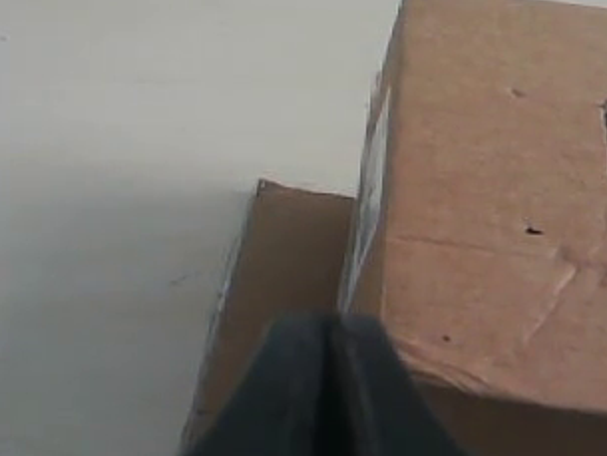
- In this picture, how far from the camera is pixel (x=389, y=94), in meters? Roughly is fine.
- Roughly 0.31 meters from the viewpoint.
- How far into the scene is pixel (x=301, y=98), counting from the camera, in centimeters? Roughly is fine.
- The depth is 49 centimeters.
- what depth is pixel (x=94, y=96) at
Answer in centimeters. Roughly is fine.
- Close to 48 centimeters.
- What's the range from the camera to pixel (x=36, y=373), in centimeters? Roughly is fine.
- Estimated at 35 centimeters.
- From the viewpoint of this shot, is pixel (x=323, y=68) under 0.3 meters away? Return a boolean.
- false
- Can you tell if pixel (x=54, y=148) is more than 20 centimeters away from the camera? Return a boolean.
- true
